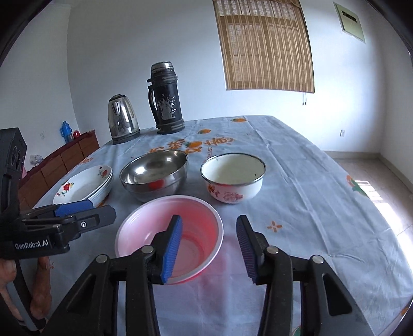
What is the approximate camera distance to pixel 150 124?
1975mm

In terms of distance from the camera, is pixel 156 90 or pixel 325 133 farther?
pixel 325 133

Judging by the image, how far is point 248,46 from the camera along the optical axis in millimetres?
1355

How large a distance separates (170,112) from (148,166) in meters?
0.408

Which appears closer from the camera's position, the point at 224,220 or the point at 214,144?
the point at 224,220

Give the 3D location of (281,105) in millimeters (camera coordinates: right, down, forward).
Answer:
(911, -901, 1678)

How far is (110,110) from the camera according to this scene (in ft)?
2.033

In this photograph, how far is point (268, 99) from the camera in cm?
166.6

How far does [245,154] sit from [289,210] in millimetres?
128

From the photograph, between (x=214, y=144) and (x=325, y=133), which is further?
(x=325, y=133)

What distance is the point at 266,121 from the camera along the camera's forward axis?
693 mm

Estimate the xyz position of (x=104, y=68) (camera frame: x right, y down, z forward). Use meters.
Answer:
(-1.496, -1.586, 1.503)

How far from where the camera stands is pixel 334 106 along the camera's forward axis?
4.947 feet

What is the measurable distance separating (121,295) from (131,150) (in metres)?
0.524

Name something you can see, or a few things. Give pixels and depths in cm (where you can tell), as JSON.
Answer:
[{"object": "black thermos", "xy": [166, 98], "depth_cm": 59.0}, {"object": "wooden cabinet", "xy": [64, 157]}, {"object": "steel bowl", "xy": [154, 174], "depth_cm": 30.8}, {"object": "blue printed tablecloth", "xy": [310, 207], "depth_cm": 21.4}, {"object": "red plastic bowl", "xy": [200, 233], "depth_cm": 18.5}, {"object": "steel kettle", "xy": [122, 119], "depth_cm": 65.8}]

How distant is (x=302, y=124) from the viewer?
1754 millimetres

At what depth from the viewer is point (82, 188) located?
0.332 meters

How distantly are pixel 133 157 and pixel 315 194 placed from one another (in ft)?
1.675
